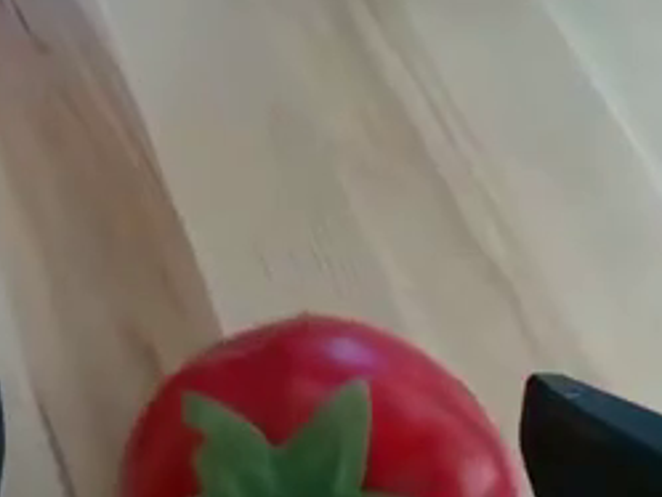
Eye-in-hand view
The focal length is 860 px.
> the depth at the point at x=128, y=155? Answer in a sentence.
The camera is 20.6 cm from the point at x=128, y=155.
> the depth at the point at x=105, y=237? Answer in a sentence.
The camera is 19.4 cm from the point at x=105, y=237.
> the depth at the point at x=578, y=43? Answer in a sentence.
The camera is 27.4 cm from the point at x=578, y=43.
